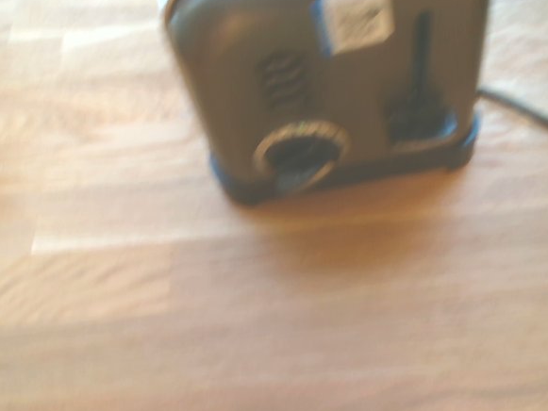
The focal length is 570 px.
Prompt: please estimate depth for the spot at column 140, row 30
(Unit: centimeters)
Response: 42.9 centimeters, roughly.

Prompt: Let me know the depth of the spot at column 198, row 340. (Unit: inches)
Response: The camera is 13.1 inches from the spot at column 198, row 340.

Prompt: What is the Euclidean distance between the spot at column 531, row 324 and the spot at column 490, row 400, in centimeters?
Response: I'd say 4.7 centimeters.

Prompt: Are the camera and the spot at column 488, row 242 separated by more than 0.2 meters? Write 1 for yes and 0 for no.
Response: 1

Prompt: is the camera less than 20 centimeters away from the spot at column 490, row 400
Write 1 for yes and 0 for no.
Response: 0

